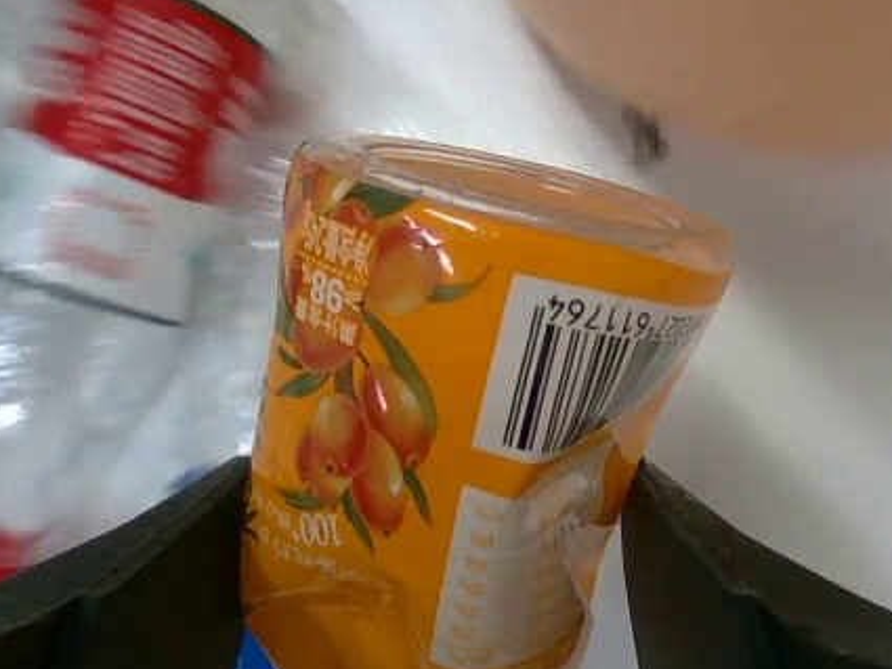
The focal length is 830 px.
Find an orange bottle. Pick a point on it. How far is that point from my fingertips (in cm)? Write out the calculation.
Where the fingertips would meet: pixel (439, 479), depth ≈ 14.9 cm
Orange bottle: pixel (441, 485), depth ≈ 10.0 cm
Forward = object depth − fingertip depth = 10.0 − 14.9 = -4.9 cm
Right of the fingertips ≈ 0.2 cm
Down from the fingertips ≈ -0.5 cm
Distance = √(forward² + right² + down²) = √((-4.9)² + 0.2² + (-0.5)²) = 4.9 cm
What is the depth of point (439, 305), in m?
0.093
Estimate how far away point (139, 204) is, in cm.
22.9
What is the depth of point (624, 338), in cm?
9.6
